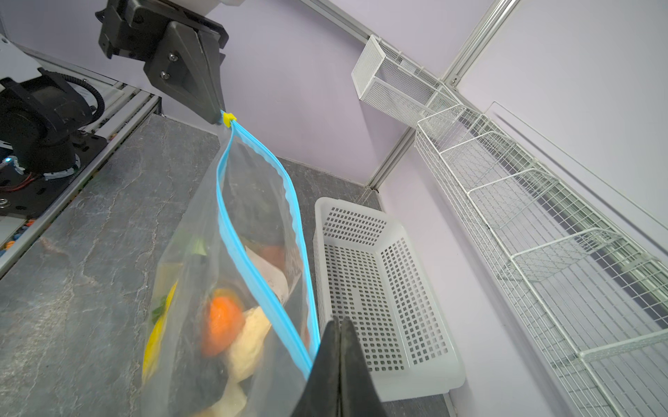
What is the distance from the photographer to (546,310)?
261mm

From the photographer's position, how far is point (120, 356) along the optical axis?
0.976ft

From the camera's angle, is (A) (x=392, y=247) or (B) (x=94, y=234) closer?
(B) (x=94, y=234)

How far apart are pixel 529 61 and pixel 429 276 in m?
0.518

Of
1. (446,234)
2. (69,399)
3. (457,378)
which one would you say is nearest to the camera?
(69,399)

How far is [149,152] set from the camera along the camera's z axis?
1.698 ft

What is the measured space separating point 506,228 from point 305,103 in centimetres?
58.8

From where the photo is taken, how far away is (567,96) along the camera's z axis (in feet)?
1.433

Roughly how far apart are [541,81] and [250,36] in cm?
65.7

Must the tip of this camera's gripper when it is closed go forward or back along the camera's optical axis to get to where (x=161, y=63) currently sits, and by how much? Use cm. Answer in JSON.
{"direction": "forward", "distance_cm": 13.0}

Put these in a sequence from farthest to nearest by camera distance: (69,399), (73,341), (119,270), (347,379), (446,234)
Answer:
(446,234)
(119,270)
(73,341)
(69,399)
(347,379)

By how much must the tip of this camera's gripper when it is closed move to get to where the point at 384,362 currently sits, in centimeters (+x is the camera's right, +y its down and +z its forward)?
(9.1, 24.3, 35.8)

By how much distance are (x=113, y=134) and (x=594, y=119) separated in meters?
0.924

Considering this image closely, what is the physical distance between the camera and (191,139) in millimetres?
603

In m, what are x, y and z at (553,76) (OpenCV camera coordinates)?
(0.431, -0.232, 0.467)

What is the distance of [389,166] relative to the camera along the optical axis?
0.872 meters

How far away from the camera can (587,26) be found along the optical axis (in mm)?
439

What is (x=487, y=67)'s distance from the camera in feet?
2.006

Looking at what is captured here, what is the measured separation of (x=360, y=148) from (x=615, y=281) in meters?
0.655

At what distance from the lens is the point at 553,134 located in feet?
1.438

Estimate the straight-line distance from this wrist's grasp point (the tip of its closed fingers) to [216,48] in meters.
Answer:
0.277

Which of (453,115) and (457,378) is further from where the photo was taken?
(453,115)

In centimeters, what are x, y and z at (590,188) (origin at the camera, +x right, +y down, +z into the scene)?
(39.8, -1.7, 36.8)

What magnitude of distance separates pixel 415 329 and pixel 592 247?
0.319m

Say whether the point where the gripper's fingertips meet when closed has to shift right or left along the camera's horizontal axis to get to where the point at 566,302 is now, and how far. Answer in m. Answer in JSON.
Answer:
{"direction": "right", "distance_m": 0.364}

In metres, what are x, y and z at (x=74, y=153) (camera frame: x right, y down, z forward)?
(-0.457, -0.076, 0.407)

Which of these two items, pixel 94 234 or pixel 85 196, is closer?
pixel 94 234
